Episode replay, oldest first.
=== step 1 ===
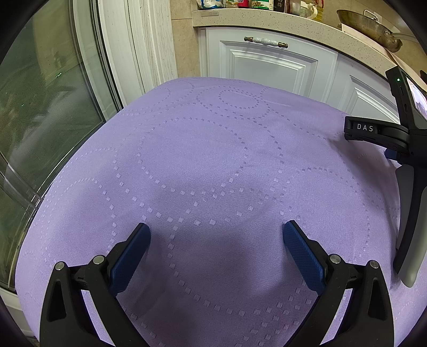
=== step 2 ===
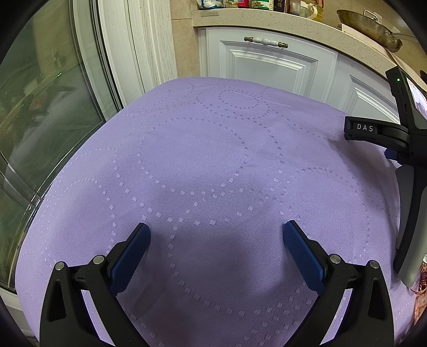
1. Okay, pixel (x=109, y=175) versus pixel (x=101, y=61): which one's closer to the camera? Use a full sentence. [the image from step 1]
For pixel (x=109, y=175) versus pixel (x=101, y=61), closer to the camera is pixel (x=109, y=175).
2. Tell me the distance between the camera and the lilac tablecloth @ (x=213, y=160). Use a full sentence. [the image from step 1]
The depth at the lilac tablecloth @ (x=213, y=160) is 143mm.
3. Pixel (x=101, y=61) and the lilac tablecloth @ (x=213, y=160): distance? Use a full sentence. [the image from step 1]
The straight-line distance between pixel (x=101, y=61) and the lilac tablecloth @ (x=213, y=160) is 385mm.
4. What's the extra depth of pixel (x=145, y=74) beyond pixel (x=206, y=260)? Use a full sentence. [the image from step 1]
Subtracting the depth of pixel (x=206, y=260) from that of pixel (x=145, y=74) gives 233mm.
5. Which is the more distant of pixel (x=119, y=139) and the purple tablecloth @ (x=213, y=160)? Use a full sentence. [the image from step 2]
From the camera's viewpoint, the farther of pixel (x=119, y=139) and the purple tablecloth @ (x=213, y=160) is pixel (x=119, y=139).
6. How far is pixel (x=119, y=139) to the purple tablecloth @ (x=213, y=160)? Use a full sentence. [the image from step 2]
From pixel (x=119, y=139) to the purple tablecloth @ (x=213, y=160) it is 119mm.
